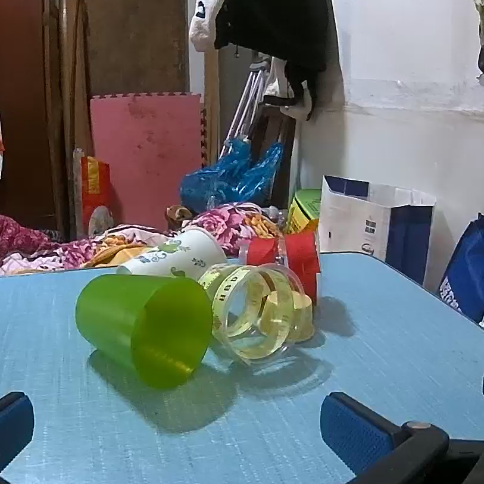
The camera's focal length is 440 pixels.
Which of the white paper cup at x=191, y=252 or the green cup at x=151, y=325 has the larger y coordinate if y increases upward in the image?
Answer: The white paper cup
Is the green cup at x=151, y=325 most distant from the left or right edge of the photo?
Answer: Right
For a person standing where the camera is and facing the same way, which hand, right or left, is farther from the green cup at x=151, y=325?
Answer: Right
